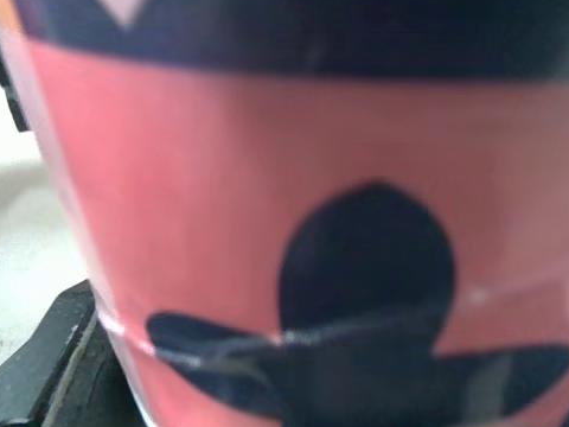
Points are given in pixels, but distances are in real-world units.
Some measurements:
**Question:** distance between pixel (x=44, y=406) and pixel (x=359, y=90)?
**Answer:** Around 2.0 inches, point to point.

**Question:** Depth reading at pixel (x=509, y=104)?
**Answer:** 1.7 inches from the camera.

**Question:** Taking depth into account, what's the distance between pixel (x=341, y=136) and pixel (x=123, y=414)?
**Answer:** Roughly 2.1 inches in a straight line.

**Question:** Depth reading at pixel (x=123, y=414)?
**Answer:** About 2.6 inches.

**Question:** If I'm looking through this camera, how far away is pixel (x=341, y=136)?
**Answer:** Somewhere near 1.7 inches.

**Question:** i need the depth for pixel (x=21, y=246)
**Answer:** 6.3 inches or so.

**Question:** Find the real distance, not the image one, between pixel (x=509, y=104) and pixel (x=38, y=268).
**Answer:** About 6.0 inches apart.

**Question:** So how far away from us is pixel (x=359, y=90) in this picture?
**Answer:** 1.7 inches, roughly.

